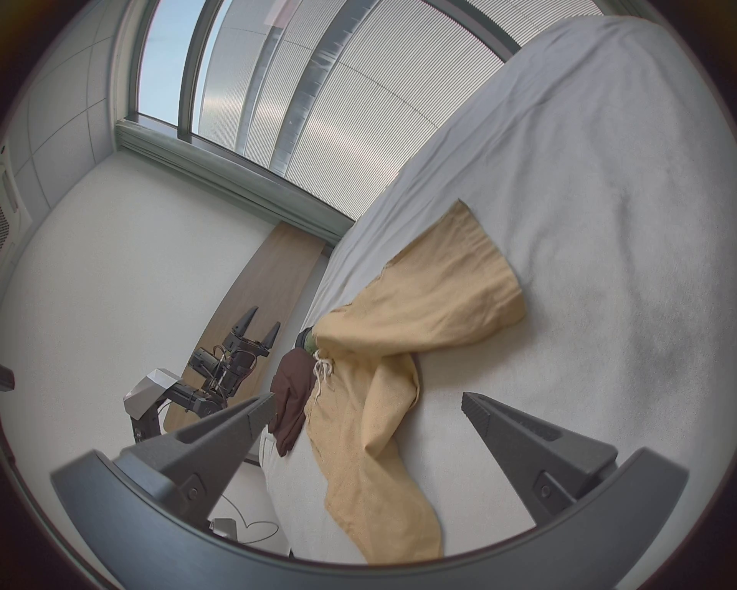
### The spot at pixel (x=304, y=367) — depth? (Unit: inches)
22.4in

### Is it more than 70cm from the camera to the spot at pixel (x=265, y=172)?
yes

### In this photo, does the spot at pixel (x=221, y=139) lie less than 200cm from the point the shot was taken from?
yes

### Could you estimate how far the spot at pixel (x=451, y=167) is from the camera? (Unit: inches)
15.5in

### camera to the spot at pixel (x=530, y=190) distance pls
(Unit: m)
0.172m

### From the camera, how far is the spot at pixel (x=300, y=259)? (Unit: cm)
133.3cm

